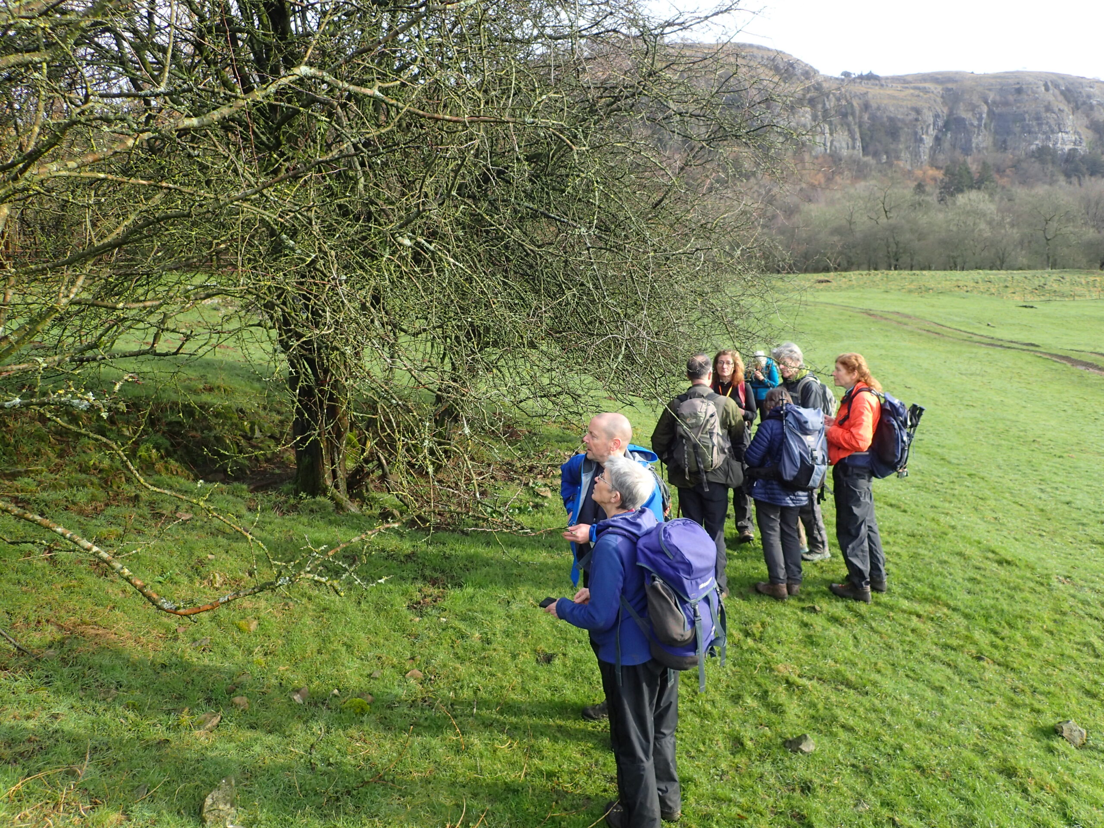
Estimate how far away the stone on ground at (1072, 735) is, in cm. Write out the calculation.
Opposite edges: (1059, 722), (1085, 743)
Physical size ≈ 25.0 cm
Apparent size = √((1085 - 1059)² + (743 - 722)²) = 33 px
Focal length ≈ 670 px
Depth = focal length · physical size / apparent size = 670 · 25.0 / 33 = 507.6 cm
